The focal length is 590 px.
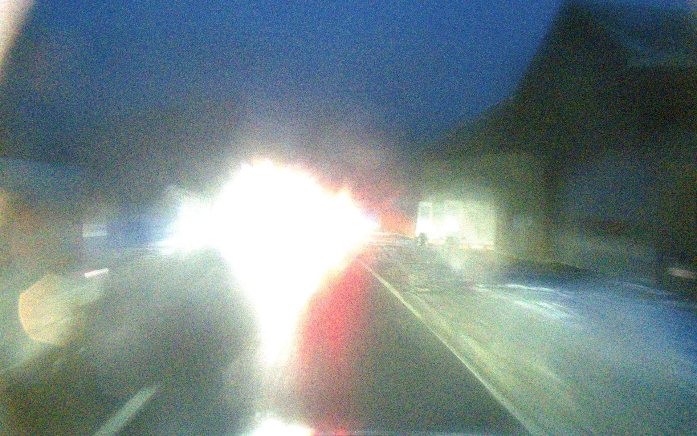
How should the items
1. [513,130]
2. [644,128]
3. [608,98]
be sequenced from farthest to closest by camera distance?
[513,130]
[608,98]
[644,128]

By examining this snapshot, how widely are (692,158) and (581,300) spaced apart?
736 cm

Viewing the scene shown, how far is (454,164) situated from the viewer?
111 feet

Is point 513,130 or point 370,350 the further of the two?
point 513,130

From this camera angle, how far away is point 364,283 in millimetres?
13085

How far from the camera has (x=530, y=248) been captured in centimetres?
2406

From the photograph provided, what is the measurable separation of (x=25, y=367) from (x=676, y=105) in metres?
16.2

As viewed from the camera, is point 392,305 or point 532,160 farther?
point 532,160

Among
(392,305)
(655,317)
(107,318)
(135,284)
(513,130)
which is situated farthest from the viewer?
(513,130)

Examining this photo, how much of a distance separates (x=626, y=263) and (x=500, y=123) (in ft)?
33.4

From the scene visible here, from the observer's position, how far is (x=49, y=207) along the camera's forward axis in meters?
5.11

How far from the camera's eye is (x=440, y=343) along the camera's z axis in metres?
7.10

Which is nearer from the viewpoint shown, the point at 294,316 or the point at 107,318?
the point at 107,318

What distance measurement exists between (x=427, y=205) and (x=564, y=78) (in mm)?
11648

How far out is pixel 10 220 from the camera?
4.86m

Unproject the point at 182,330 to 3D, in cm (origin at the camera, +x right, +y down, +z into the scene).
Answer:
(-231, 148, 789)

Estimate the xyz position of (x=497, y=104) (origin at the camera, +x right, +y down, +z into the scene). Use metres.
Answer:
(6.30, -4.62, 25.85)

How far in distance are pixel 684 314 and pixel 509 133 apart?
1805 cm

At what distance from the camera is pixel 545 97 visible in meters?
23.0

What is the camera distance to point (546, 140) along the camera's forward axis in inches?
897

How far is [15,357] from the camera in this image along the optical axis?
176 inches

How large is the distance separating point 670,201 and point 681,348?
1133 cm

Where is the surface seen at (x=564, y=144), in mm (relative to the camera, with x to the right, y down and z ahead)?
(7766, -2465, 21662)
